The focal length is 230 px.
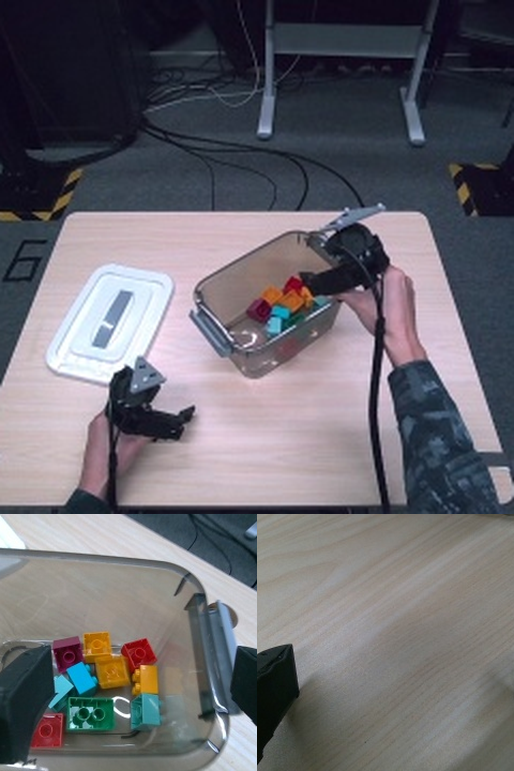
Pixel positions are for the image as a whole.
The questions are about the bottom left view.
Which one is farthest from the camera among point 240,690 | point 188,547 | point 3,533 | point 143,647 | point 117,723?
point 188,547

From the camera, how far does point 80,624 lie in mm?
278

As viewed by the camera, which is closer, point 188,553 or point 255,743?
point 255,743

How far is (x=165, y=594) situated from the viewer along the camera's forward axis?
222mm

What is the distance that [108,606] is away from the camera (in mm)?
248

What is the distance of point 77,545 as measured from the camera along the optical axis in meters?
0.39

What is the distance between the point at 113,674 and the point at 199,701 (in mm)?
120

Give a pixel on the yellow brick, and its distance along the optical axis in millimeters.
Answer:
[113,672], 266 millimeters

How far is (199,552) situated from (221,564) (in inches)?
5.76

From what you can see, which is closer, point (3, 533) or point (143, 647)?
point (143, 647)

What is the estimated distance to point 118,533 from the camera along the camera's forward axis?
16.28 inches

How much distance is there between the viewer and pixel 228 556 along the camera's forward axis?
1392mm

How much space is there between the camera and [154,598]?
23.0 centimetres

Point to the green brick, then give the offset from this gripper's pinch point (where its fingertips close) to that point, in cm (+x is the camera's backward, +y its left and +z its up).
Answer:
[90,713], offset (-12.7, 4.5, -6.7)

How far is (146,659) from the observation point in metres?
0.28

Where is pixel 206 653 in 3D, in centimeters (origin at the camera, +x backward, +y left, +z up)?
(-17.0, -5.7, -0.8)

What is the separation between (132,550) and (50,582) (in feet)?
0.72

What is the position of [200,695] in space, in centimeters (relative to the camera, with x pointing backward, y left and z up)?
(-16.7, -5.1, -3.8)

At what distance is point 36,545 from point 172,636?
0.29m
